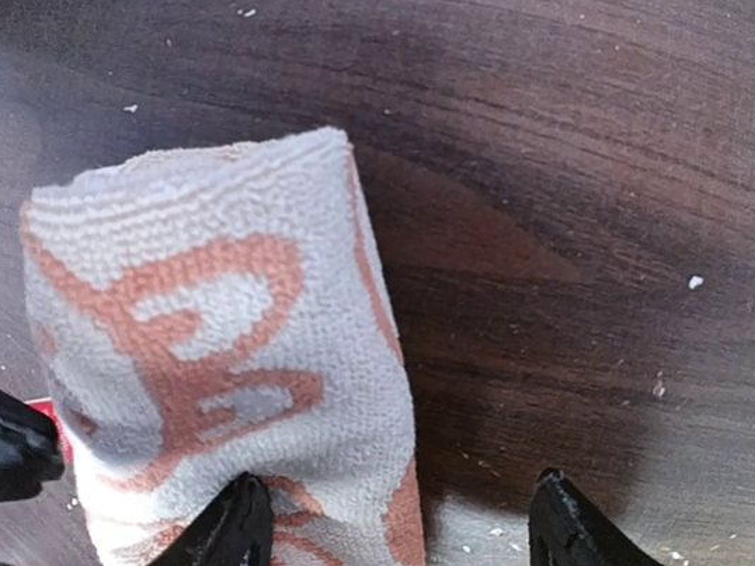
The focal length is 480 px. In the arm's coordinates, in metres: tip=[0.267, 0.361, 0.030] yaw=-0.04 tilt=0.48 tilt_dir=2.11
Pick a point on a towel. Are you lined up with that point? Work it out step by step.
Towel: at (209, 312)
Where the gripper would land: (397, 497)
Gap right in the picture ≈ -0.010 m
Gap up in the picture ≈ 0.047 m
Picture right, in the arm's axes = (cos(yaw), sin(yaw)) = (cos(-0.04), sin(-0.04)) = (0.999, -0.040)
Picture up, in the arm's axes = (-sin(yaw), cos(yaw)) = (0.040, 0.999)
Move = gap right × picture right + gap up × picture up = -0.010 × (0.999, -0.040) + 0.047 × (0.040, 0.999) = (-0.008, 0.047) m
Goal = tip + move = (0.267, 0.361) + (-0.008, 0.047) = (0.259, 0.408) m
Length of the move = √((-0.008)² + 0.047²) = 0.048 m
Lined up (within 0.02 m)? 0.048 ≥ 0.02, so no
